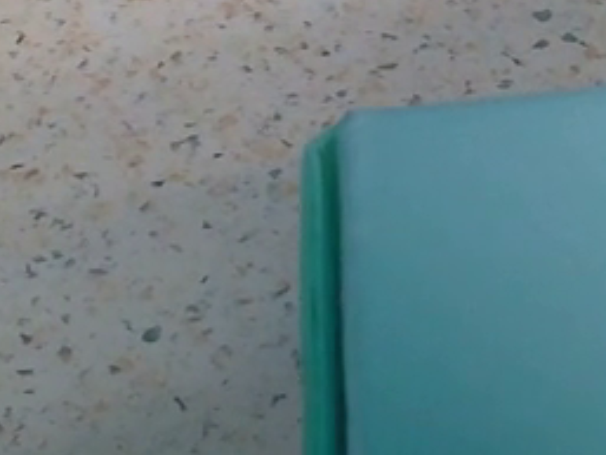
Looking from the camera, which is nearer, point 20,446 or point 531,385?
point 531,385

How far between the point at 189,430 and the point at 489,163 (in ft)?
0.35

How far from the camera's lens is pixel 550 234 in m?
0.06

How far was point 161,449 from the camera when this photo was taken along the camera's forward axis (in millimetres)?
154

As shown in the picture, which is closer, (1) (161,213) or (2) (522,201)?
(2) (522,201)

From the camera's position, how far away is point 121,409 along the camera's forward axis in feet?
0.52

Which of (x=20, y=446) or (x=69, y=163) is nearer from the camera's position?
(x=20, y=446)

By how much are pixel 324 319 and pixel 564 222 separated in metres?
0.02

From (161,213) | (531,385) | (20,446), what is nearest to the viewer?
(531,385)

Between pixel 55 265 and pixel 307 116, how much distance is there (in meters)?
0.06

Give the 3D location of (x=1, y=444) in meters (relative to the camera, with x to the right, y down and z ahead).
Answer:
(-0.050, 0.036, 0.158)

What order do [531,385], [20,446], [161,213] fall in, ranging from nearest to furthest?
[531,385]
[20,446]
[161,213]

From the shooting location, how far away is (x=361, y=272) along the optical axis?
6.0cm

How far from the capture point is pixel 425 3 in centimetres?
20.7

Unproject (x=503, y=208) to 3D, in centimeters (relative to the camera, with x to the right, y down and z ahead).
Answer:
(1.3, -0.1, 6.0)

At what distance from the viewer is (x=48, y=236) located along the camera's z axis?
0.594 ft

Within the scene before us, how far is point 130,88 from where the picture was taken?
0.20 meters

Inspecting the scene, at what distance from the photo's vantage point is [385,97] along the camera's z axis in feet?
0.63

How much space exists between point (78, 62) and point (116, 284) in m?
0.06

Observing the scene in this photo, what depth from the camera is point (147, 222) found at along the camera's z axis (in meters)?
0.18

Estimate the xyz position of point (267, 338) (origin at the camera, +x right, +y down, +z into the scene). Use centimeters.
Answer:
(-0.6, 2.0, 16.4)

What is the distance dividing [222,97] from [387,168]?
138 mm

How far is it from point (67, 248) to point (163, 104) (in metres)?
0.04
